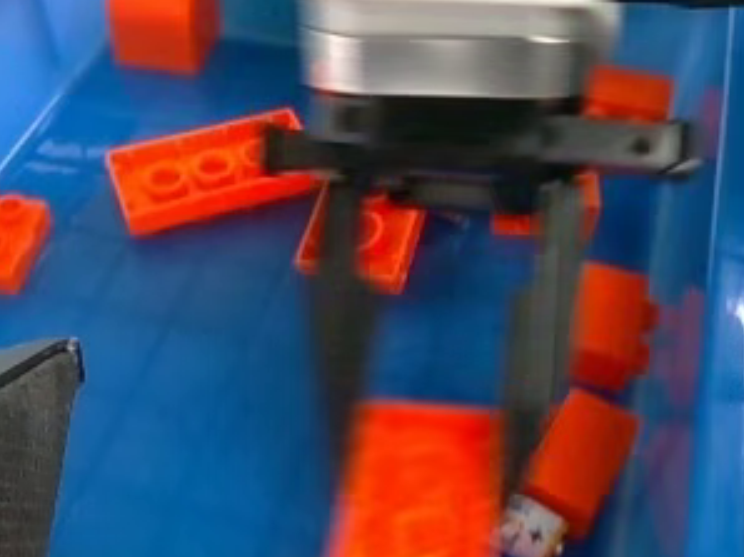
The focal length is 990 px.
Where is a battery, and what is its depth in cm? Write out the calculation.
Position in the image: (533, 530)
Edges: (505, 520), (559, 551)
Apparent size = √((559 − 505)² + (551 − 520)²) = 62 px
True size ≈ 1.3 cm
Distance from the camera = focal length × true size ÷ apparent size = 990 × 1.3 ÷ 62 = 20.8 cm
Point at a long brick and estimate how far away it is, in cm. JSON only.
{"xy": [405, 545], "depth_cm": 21.8}
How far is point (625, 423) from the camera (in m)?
0.228
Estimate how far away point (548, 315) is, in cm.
21.7
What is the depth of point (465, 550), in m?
0.216
